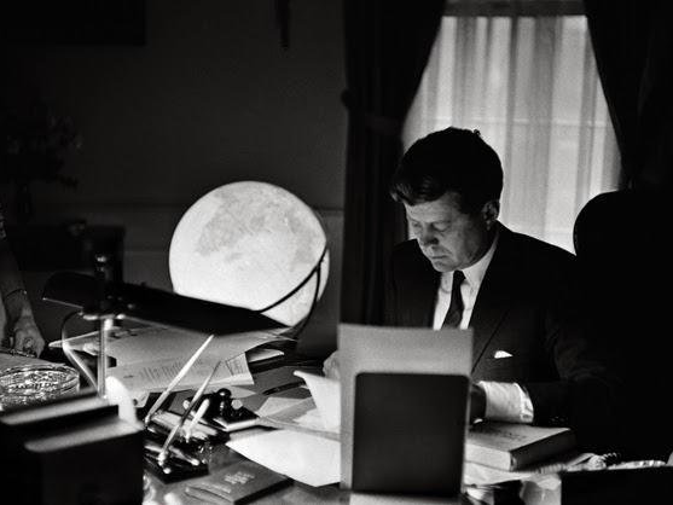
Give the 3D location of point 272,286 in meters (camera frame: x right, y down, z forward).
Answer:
(-0.25, 0.13, 3.37)

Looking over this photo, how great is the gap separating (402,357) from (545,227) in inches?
101

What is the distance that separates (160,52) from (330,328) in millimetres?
1484

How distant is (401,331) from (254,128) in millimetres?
2866

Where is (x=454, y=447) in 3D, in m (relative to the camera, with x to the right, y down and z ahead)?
(0.18, 0.29, 1.31)

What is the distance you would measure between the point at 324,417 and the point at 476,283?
662 mm

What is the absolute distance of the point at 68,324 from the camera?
4.04 m

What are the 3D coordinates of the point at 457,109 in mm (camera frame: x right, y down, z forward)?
(513, -608, 3718)

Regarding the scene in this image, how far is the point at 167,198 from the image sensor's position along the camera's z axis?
4.04m

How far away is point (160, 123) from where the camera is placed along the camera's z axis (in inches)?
158

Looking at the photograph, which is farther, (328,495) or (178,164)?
(178,164)

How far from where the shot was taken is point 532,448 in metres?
1.47

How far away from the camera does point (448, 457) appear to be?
132 cm

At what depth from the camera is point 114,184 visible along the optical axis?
13.2 feet

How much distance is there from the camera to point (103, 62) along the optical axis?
13.0 ft

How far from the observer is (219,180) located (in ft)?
13.3

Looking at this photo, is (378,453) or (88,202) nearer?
(378,453)

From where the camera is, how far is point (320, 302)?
407cm

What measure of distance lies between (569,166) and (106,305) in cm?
261

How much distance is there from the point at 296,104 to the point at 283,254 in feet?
3.02
